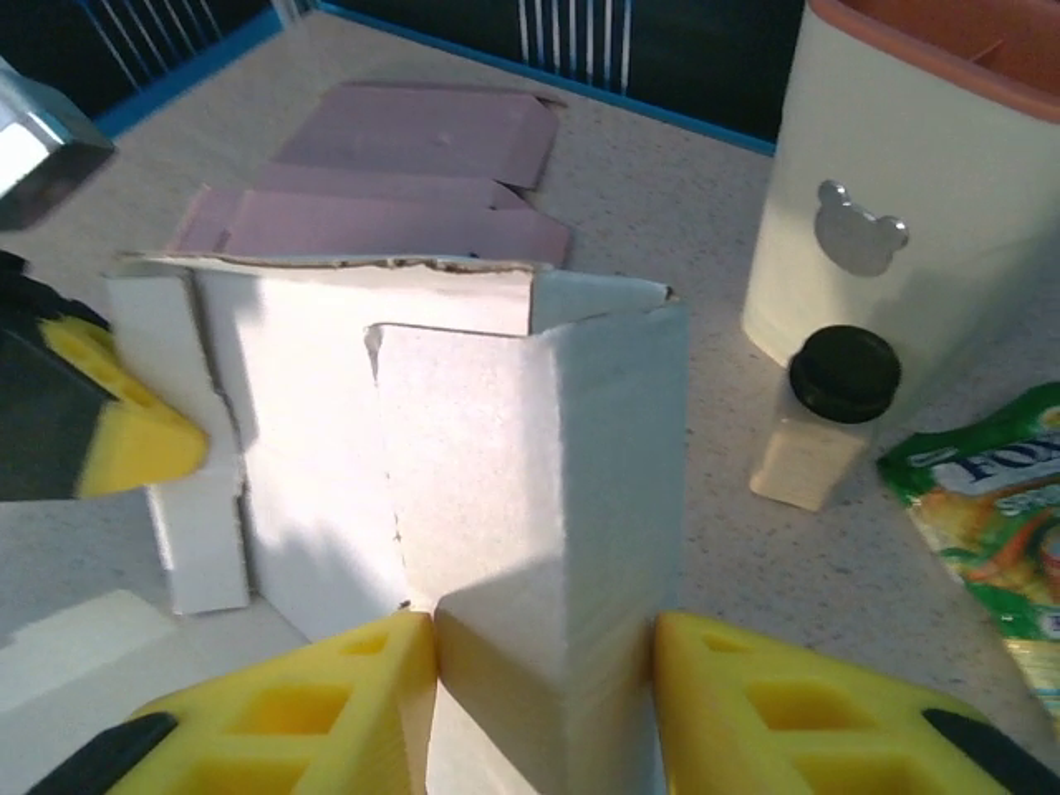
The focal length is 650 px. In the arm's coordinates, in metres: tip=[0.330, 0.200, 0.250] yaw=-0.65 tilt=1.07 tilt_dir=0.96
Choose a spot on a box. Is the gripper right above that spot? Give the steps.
Box: at (497, 433)
Going straight down, the gripper lands at: (542, 645)
Error right in the picture ~ -0.003 m
Error up in the picture ~ 0.015 m
Picture right, in the arm's axes = (cos(yaw), sin(yaw)) = (cos(-0.65), sin(-0.65)) = (0.796, -0.605)
Picture up, in the arm's axes = (-sin(yaw), cos(yaw)) = (0.605, 0.796)
Move = error right * picture right + error up * picture up = -0.003 * (0.796, -0.605) + 0.015 * (0.605, 0.796) = (0.007, 0.014) m
New position = tip + move = (0.330, 0.200) + (0.007, 0.014) = (0.337, 0.214) m
Length of the move = sqrt(0.007**2 + 0.014**2) = 0.016 m
Lined up (within 0.02 m)? 0.016 < 0.02, so yes
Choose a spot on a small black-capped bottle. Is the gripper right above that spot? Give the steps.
Small black-capped bottle: at (828, 414)
Going straight down, the gripper lands at: (542, 645)
Error right in the picture ~ 0.111 m
Error up in the picture ~ 0.127 m
Picture right, in the arm's axes = (cos(yaw), sin(yaw)) = (cos(-0.65), sin(-0.65)) = (0.796, -0.605)
Picture up, in the arm's axes = (-sin(yaw), cos(yaw)) = (0.605, 0.796)
Move = error right * picture right + error up * picture up = 0.111 * (0.796, -0.605) + 0.127 * (0.605, 0.796) = (0.165, 0.034) m
New position = tip + move = (0.330, 0.200) + (0.165, 0.034) = (0.495, 0.234) m
Length of the move = sqrt(0.165**2 + 0.034**2) = 0.168 m
Lined up (within 0.02 m)? 0.168 >= 0.02, so no
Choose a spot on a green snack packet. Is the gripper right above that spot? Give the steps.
Green snack packet: at (996, 512)
Going straight down, the gripper lands at: (542, 645)
Error right in the picture ~ 0.204 m
Error up in the picture ~ 0.110 m
Picture right, in the arm's axes = (cos(yaw), sin(yaw)) = (cos(-0.65), sin(-0.65)) = (0.796, -0.605)
Picture up, in the arm's axes = (-sin(yaw), cos(yaw)) = (0.605, 0.796)
Move = error right * picture right + error up * picture up = 0.204 * (0.796, -0.605) + 0.110 * (0.605, 0.796) = (0.229, -0.036) m
New position = tip + move = (0.330, 0.200) + (0.229, -0.036) = (0.559, 0.164) m
Length of the move = sqrt(0.229**2 + (-0.036)**2) = 0.232 m
Lined up (within 0.02 m)? 0.232 >= 0.02, so no
